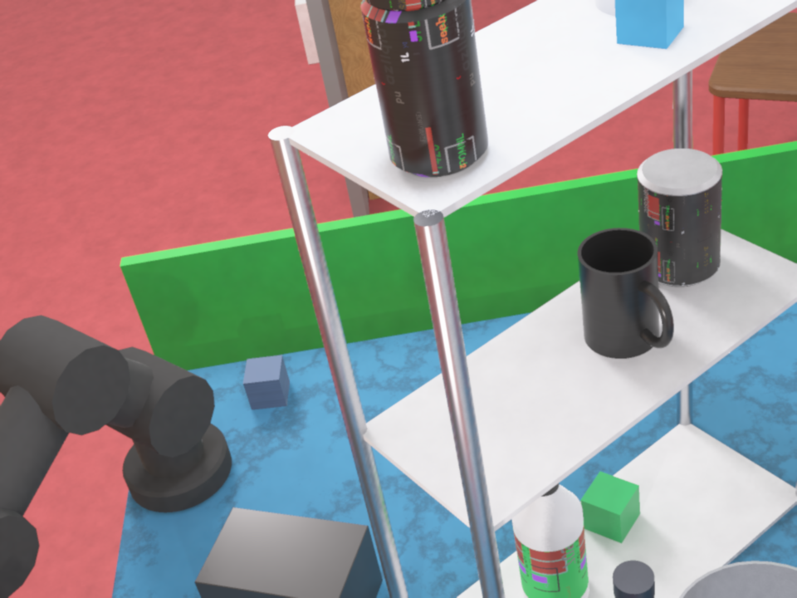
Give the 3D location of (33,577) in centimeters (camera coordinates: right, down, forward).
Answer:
(-79.9, 61.0, 251.9)

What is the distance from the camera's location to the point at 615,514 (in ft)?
3.93

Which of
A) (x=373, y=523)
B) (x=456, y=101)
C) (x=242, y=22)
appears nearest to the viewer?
(x=456, y=101)

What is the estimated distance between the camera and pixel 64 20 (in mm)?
4988

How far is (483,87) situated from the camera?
0.82 metres

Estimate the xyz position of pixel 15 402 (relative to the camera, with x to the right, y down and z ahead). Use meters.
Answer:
(-0.392, 0.106, 1.178)

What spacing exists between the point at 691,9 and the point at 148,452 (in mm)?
807

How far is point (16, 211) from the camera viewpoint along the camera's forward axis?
148.49 inches

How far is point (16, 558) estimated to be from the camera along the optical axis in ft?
3.81

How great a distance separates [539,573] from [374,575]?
186 mm

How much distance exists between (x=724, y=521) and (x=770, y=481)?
3.05 inches

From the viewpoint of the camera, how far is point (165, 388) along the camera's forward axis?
1278mm

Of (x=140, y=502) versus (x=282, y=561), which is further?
(x=140, y=502)

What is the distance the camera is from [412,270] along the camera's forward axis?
161.7cm

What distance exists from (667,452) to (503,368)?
37.5 centimetres

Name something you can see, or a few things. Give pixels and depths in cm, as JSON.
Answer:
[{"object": "cube", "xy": [610, 507], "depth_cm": 120.3}, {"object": "block", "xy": [266, 382], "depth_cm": 145.7}]

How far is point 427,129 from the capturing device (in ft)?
2.31

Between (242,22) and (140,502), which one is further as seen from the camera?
(242,22)
